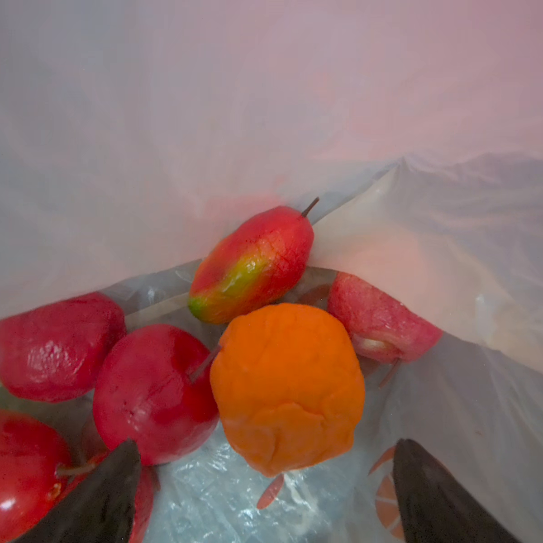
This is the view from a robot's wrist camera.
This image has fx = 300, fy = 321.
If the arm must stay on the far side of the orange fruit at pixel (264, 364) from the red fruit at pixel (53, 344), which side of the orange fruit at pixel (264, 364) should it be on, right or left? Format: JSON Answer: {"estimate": "right"}
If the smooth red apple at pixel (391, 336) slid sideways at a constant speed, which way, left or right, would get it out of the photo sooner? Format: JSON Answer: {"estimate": "right"}
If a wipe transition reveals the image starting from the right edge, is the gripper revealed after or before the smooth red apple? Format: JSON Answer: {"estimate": "after"}
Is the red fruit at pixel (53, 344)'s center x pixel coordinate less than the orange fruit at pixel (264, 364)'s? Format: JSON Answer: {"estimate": "yes"}
